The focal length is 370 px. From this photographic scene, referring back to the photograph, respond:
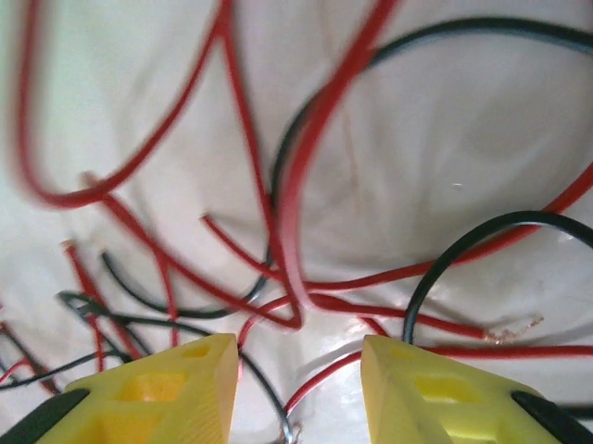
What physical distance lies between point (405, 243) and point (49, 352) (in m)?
0.243

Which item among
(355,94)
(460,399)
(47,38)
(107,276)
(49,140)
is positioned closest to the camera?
(460,399)

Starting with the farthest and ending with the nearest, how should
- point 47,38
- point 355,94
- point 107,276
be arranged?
point 107,276
point 47,38
point 355,94

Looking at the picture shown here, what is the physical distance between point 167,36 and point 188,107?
2.1cm

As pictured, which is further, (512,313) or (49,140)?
(49,140)

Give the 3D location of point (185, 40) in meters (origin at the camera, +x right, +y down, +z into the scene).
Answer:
(-0.031, -0.052, 0.104)

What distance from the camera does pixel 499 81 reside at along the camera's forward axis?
0.257 feet

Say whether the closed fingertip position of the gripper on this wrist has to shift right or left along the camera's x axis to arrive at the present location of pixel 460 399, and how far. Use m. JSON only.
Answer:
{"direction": "right", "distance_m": 0.031}

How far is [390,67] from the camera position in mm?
86

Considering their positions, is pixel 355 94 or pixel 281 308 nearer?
pixel 355 94

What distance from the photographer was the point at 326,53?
3.55 inches

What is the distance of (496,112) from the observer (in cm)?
8.1

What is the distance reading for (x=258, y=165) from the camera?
110mm

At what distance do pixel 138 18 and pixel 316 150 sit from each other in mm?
66

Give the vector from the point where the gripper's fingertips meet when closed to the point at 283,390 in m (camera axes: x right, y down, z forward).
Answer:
(-0.006, 0.037, 0.058)

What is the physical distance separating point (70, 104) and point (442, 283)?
0.142m

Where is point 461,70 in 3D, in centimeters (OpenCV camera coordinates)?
(3.7, -3.4, 8.0)

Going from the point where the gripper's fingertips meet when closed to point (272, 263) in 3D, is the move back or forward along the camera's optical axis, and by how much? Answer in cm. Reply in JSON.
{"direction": "forward", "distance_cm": 3.1}

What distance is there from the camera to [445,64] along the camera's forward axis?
0.266 ft

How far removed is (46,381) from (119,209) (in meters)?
0.187

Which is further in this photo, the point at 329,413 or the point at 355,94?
the point at 329,413

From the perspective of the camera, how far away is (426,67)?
8.3 centimetres

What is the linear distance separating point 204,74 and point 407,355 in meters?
0.092

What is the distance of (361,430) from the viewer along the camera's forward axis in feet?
0.468

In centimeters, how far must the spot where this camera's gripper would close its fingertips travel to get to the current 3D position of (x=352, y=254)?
3.4

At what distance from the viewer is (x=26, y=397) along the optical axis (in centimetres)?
28.4

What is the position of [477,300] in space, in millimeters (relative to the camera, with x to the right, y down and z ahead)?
(51, 22, 101)
